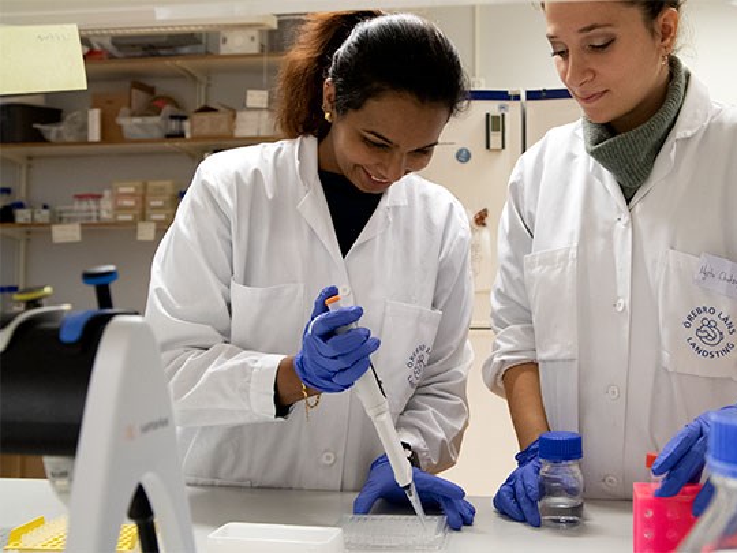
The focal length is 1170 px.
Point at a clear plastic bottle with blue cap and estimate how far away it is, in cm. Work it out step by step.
Pixel: (560, 479)
Opposite edges: (560, 432), (561, 527)
Apparent span = sqrt((561 - 560)^2 + (527 - 432)^2) = 95 px
Real span: about 9.3 cm
Depth = focal length * real span / apparent span = 1170 * 9.3 / 95 = 114.5 cm
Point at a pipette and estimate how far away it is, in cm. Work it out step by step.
Pixel: (385, 426)
Opposite edges: (330, 298), (423, 525)
Apparent span = sqrt((423 - 330)^2 + (525 - 298)^2) = 245 px
Real span: about 23.4 cm
Depth = focal length * real span / apparent span = 1170 * 23.4 / 245 = 111.7 cm
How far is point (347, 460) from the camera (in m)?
1.329
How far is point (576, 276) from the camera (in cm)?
133.9
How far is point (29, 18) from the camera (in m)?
0.907
